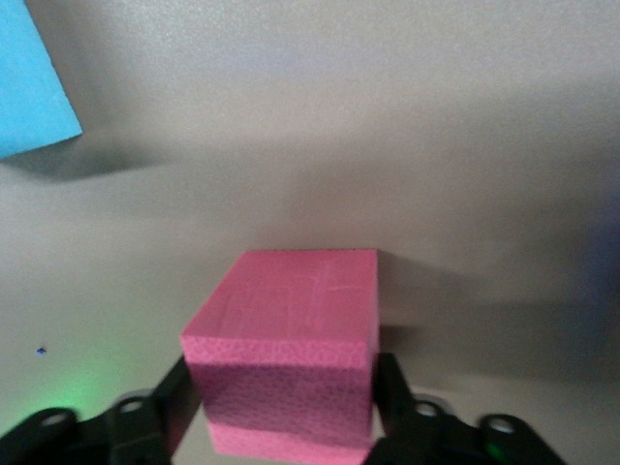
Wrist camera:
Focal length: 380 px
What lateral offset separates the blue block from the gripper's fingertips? It comes to 92 millimetres to the left.
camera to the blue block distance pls 138 millimetres or so.
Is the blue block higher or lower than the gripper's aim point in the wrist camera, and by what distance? Should be 109 millimetres up.
